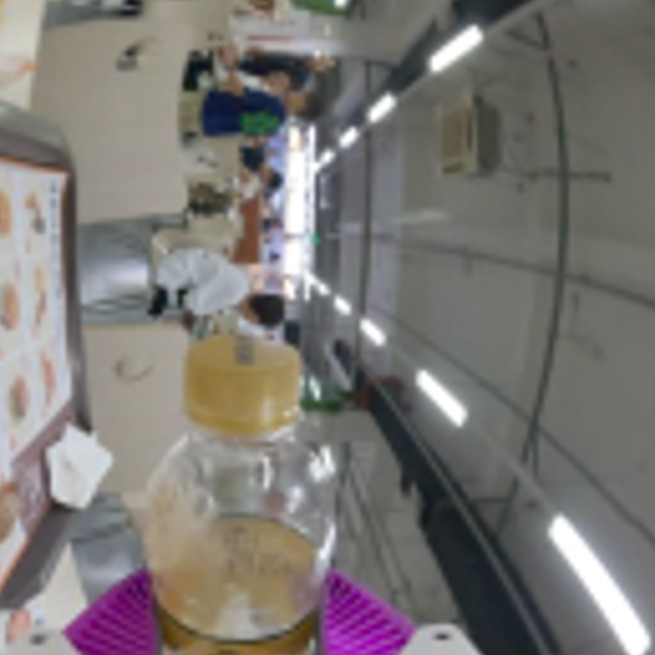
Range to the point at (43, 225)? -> approx. 0.384 meters
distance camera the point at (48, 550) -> approx. 0.327 meters
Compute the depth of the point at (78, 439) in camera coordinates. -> approx. 0.439 meters
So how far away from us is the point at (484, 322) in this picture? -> approx. 4.600 meters
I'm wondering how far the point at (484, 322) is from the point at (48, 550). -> approx. 4.720 meters
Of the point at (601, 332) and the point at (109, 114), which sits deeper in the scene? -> the point at (601, 332)
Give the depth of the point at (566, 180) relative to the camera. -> approx. 3.240 meters
